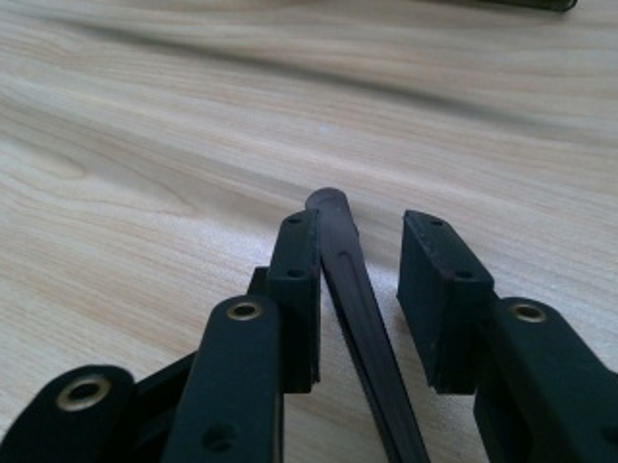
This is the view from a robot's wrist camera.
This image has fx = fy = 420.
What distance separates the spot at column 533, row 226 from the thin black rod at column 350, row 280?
~6.3 centimeters.
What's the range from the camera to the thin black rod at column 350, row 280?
~9.8 centimeters.
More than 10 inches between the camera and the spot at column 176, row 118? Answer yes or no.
No.
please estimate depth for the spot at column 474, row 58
~16.3 centimeters.
